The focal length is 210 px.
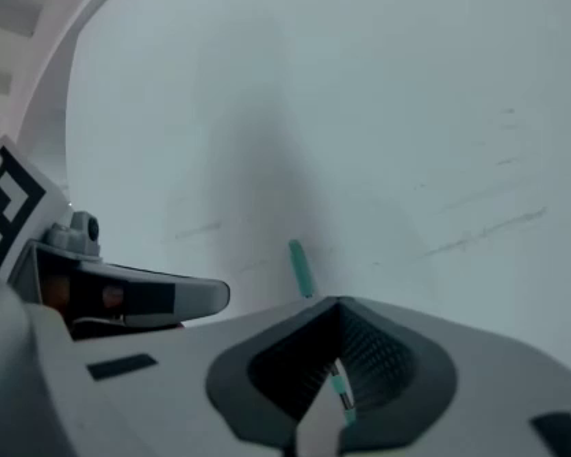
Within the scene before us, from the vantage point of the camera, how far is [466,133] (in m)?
0.230

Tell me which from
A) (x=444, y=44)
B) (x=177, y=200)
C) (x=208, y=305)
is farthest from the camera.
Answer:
(x=177, y=200)

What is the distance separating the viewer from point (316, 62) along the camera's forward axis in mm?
291

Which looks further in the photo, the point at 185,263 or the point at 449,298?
the point at 185,263

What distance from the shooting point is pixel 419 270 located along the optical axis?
0.312 m

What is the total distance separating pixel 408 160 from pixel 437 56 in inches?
8.06

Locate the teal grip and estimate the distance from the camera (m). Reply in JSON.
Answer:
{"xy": [300, 268], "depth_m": 0.387}

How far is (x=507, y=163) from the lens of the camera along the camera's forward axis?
0.211 m

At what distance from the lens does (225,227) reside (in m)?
0.426

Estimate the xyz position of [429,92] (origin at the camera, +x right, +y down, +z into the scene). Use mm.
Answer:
(229, -223, 237)

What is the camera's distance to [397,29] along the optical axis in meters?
0.223

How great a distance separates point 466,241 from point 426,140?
0.631 feet

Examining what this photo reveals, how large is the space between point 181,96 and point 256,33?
21.4 centimetres

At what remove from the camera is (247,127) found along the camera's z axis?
1.195 feet

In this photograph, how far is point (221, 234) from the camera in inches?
17.08

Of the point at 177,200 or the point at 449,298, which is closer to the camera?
the point at 449,298

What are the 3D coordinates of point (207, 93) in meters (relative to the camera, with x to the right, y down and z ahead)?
(-0.177, -0.268, 0.379)

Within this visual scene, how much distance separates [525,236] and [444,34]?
0.415 metres
